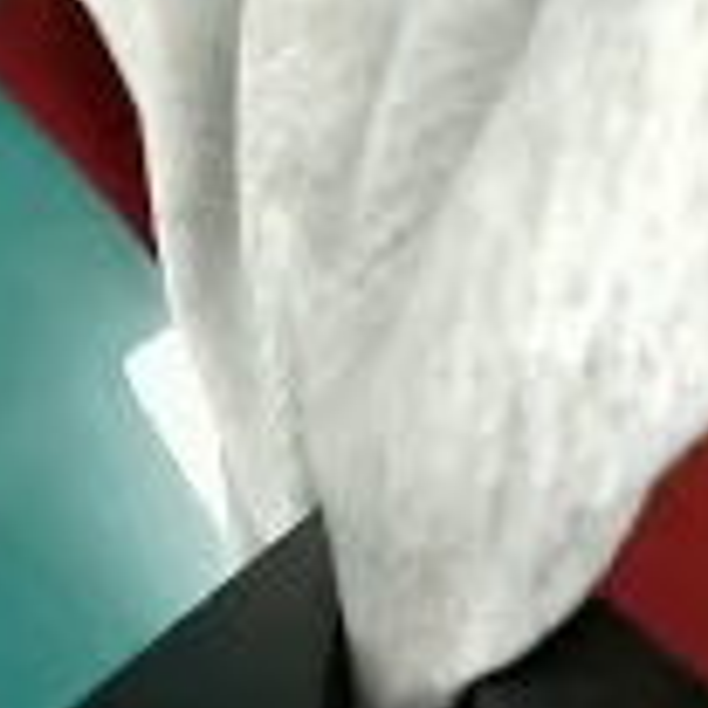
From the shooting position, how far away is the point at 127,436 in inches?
17.31

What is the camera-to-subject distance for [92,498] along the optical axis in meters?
0.446

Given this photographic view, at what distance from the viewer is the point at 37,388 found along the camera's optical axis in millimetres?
444

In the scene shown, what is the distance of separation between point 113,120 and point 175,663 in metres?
0.308

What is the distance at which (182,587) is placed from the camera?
44.3 centimetres

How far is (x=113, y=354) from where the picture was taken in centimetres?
43.6

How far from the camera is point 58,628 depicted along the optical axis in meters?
0.455

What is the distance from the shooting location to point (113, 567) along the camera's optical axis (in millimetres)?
448

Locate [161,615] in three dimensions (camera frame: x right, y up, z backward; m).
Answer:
(-0.054, -0.074, -0.446)

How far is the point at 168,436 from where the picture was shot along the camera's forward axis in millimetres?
437

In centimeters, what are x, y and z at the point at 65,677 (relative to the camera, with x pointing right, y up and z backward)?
(-8.3, -9.3, -45.7)

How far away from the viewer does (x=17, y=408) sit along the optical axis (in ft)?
1.464

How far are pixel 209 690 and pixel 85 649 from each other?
1.135ft

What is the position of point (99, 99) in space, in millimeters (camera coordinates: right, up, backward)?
(-67, 68, -415)
